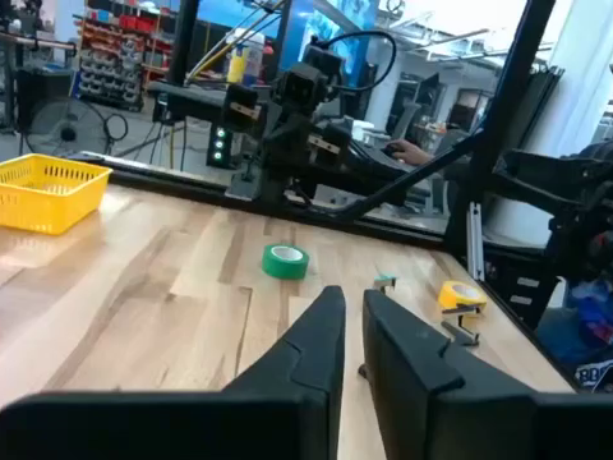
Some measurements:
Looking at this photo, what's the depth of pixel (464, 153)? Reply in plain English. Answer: Pixel (464, 153) is at a depth of 70.9 centimetres.
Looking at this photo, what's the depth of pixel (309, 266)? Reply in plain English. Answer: Pixel (309, 266) is at a depth of 57.3 centimetres.
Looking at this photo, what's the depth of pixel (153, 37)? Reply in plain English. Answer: Pixel (153, 37) is at a depth of 340.4 centimetres.
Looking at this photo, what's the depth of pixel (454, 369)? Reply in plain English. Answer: Pixel (454, 369) is at a depth of 6.4 centimetres.
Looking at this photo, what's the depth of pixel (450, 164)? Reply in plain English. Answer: Pixel (450, 164) is at a depth of 74.7 centimetres.
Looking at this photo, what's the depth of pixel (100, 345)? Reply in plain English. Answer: Pixel (100, 345) is at a depth of 34.9 centimetres.
